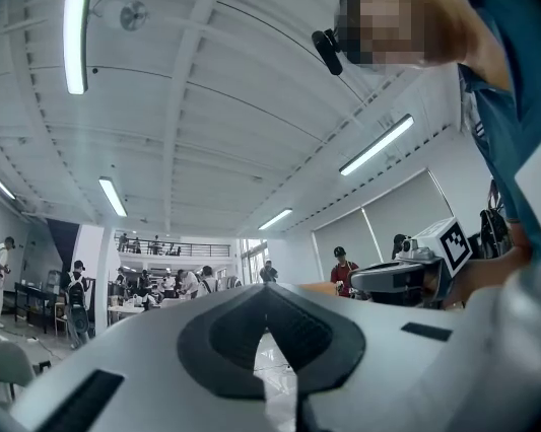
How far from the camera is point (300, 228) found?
485.3 cm

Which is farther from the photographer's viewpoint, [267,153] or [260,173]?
[260,173]

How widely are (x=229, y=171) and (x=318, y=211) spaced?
285.2 centimetres

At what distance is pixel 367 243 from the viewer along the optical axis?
10.862ft

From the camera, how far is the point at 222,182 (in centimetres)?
237.7

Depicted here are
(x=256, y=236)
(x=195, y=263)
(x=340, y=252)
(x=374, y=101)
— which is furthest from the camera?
(x=195, y=263)

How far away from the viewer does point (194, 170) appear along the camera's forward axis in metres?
1.996

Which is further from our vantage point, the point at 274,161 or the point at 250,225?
the point at 250,225

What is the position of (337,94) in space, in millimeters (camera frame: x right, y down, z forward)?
(721, -1248, 1258)

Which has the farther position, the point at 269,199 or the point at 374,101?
the point at 269,199

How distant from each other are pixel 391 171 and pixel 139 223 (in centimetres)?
586.8

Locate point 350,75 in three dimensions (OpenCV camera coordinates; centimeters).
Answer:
(81.0, -134.6, 105.6)

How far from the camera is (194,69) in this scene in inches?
33.60

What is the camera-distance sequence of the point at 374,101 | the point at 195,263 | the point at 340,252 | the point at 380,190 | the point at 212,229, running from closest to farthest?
the point at 374,101, the point at 340,252, the point at 380,190, the point at 212,229, the point at 195,263

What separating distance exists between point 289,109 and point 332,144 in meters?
0.838

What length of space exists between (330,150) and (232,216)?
2.629 metres

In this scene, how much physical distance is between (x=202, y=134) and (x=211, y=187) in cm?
107.0

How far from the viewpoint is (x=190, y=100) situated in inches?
43.39

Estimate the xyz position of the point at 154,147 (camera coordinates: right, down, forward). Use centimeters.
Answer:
(-140.0, -81.7, 145.7)

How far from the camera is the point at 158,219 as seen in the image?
3.226 m

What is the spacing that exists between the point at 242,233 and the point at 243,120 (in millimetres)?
3626

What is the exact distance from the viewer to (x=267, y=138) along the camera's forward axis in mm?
1713

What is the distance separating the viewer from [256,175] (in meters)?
2.370
